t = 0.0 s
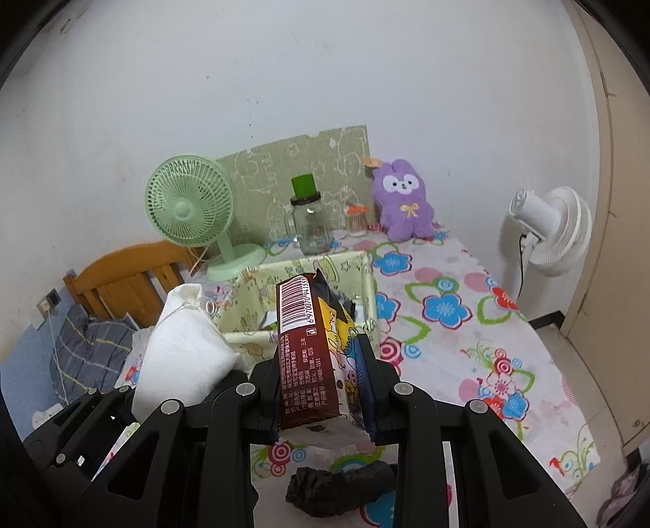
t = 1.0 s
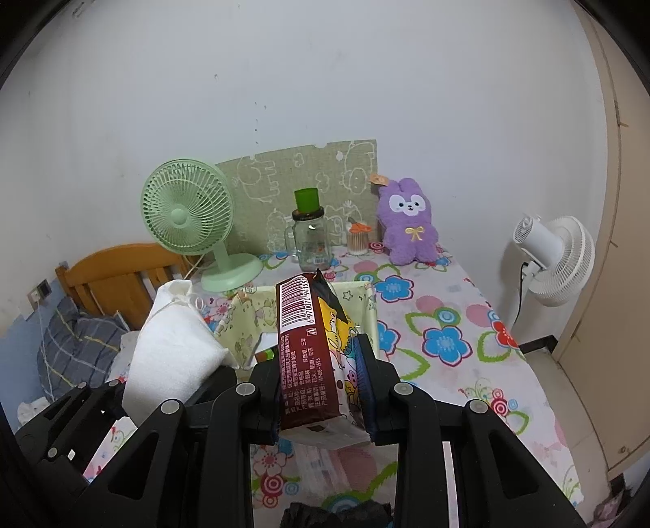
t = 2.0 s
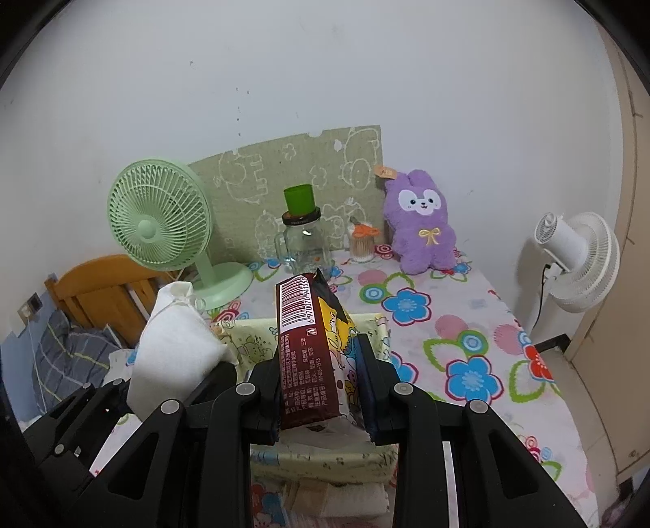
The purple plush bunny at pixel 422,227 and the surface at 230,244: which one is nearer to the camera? purple plush bunny at pixel 422,227
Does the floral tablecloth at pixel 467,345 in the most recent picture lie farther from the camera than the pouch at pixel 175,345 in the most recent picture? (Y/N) Y.
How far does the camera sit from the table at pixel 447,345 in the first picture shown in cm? 29.9
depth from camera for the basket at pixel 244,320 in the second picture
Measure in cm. 35.3
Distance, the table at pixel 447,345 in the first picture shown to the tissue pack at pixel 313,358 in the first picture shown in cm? 28.3
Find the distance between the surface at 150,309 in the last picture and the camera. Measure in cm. 69.0
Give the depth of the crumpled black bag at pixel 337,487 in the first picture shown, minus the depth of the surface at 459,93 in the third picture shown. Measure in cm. -23.0
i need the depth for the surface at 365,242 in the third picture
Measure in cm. 50.9
